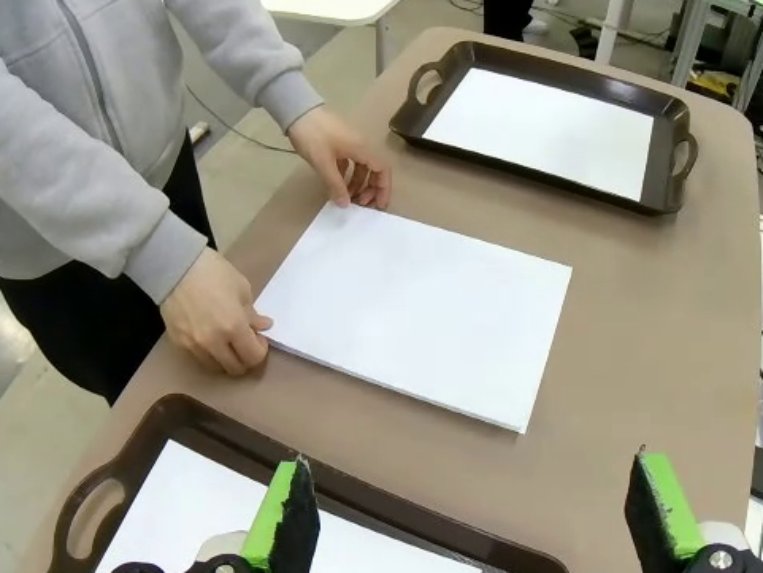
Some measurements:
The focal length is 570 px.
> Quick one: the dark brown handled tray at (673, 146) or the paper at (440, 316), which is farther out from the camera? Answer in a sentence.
Checking the paper at (440, 316) against the dark brown handled tray at (673, 146), the farther from the camera turns out to be the dark brown handled tray.
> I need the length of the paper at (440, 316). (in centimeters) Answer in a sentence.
The length of the paper at (440, 316) is about 29.4 centimeters.
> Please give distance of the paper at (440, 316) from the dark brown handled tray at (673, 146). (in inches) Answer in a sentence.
The 3D distance between the paper at (440, 316) and the dark brown handled tray at (673, 146) comes to 17.9 inches.
